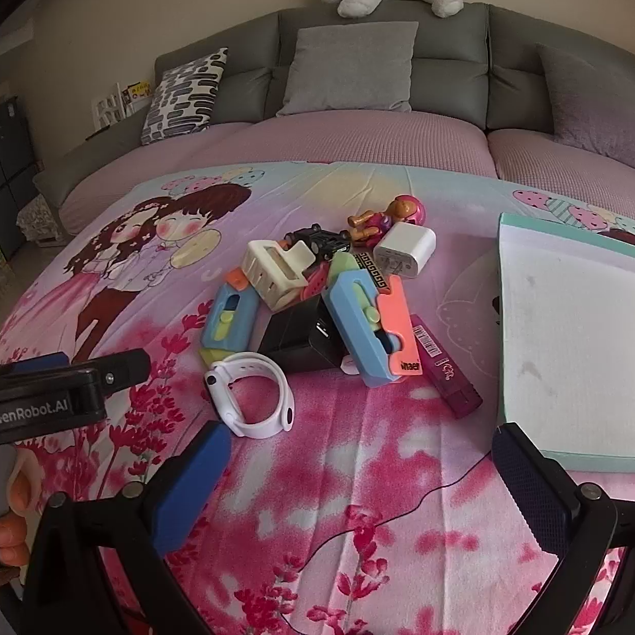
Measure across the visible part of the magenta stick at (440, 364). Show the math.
True size ≈ 2.1 cm
Opposite edges: (425, 376), (451, 357)
Apparent size = √((451 - 425)² + (376 - 357)²) = 32 px
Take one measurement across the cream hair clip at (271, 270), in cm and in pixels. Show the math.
True size ≈ 5.5 cm
Opposite edges: (252, 285), (306, 245)
Apparent size = √((306 - 252)² + (285 - 245)²) = 67 px
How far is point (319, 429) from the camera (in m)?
0.177
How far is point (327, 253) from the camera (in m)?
0.247
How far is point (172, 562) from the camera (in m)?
0.117
